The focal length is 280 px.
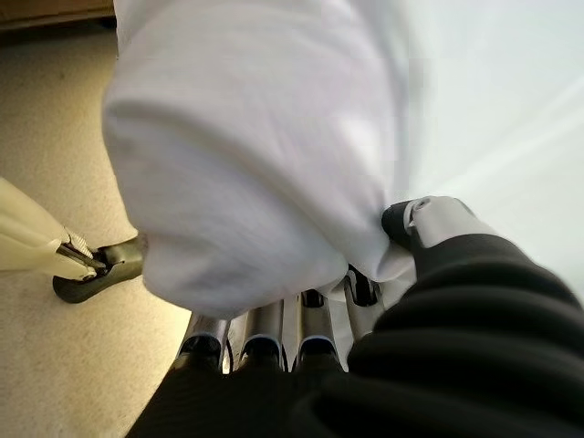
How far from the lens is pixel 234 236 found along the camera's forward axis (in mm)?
76

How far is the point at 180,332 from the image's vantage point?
1.197 feet

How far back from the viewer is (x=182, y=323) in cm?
36.9
